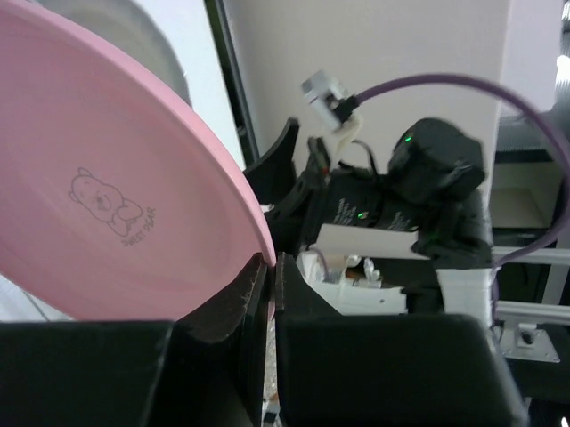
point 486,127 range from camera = 79.3 cm.
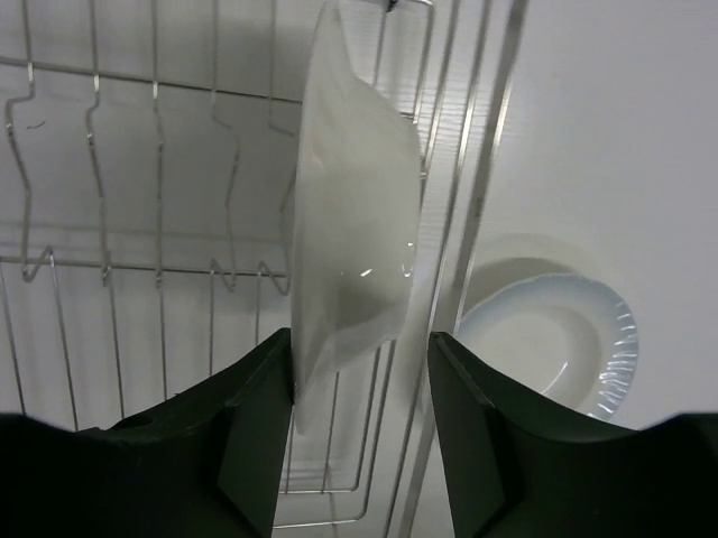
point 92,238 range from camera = 28.2 cm.
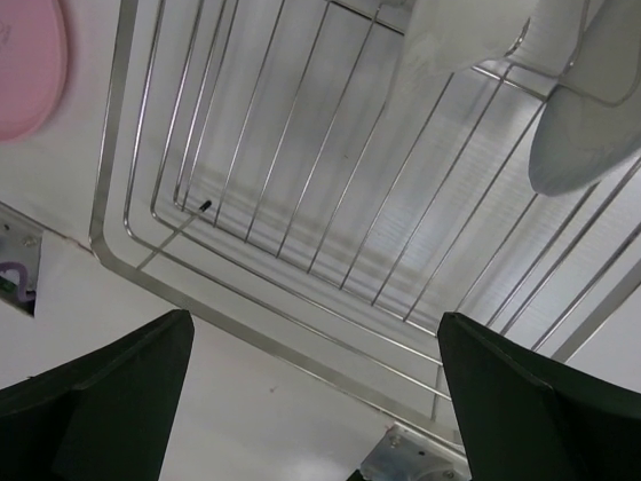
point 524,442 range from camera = 8.6 cm.
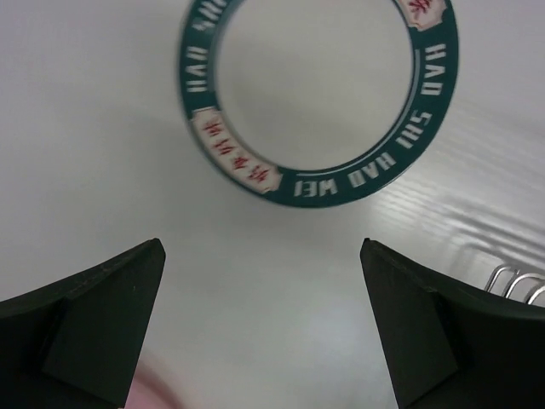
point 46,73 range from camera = 24.8 cm.
